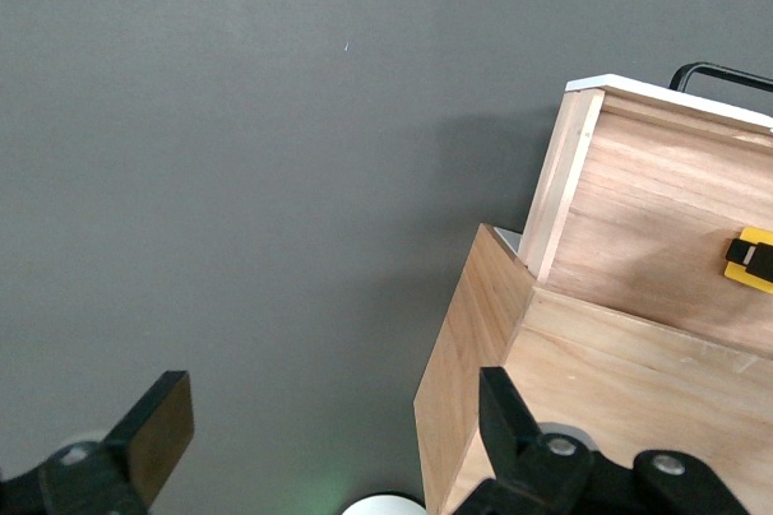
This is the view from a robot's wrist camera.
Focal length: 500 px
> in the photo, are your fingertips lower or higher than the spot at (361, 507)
Higher.
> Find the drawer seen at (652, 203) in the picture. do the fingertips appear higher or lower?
Lower.
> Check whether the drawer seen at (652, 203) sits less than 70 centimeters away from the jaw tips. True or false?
True.
